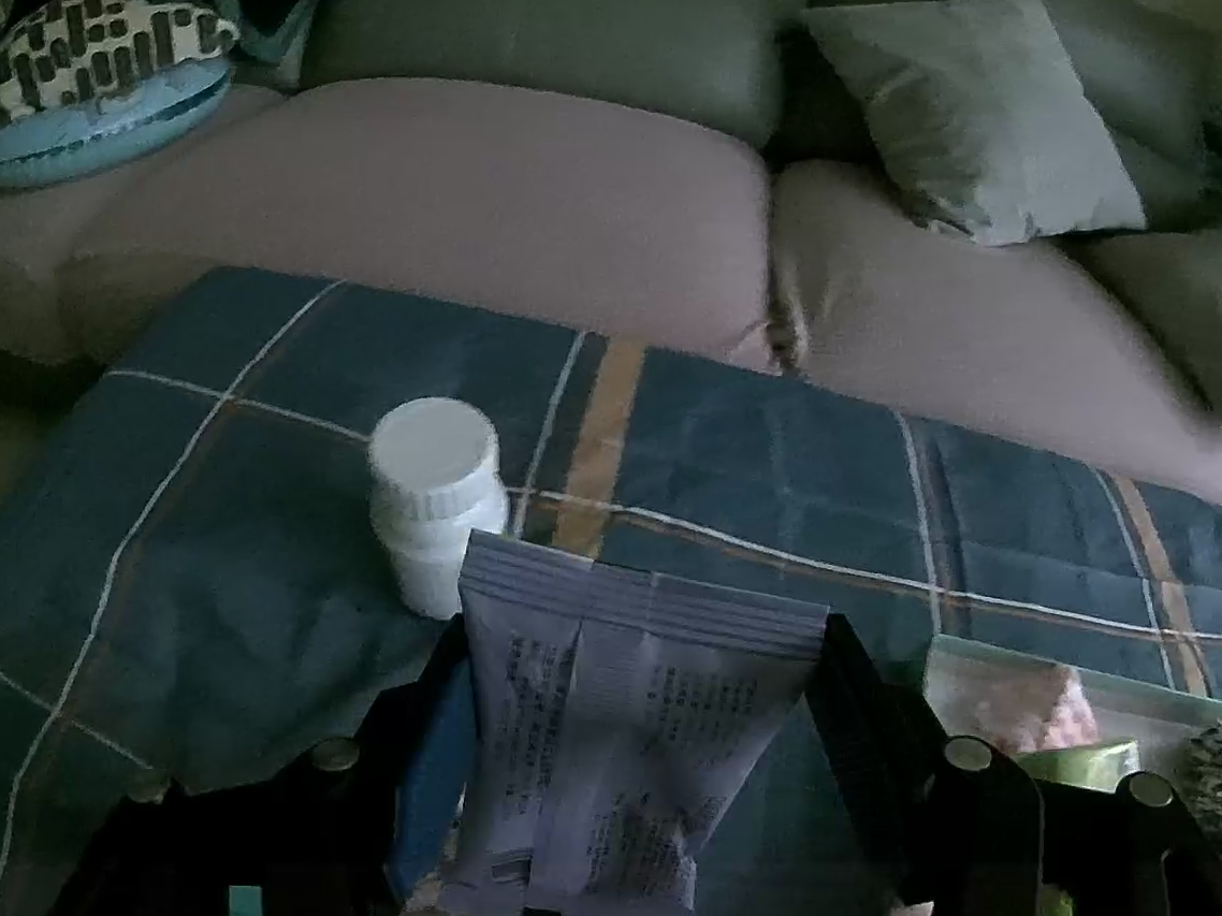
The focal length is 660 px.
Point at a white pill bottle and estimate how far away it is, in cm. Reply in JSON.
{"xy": [434, 450], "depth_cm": 24.2}
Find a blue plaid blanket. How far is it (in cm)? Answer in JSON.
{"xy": [177, 595], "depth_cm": 26.2}
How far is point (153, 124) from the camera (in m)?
0.587
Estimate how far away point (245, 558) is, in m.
0.285
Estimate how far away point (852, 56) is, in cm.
71.2
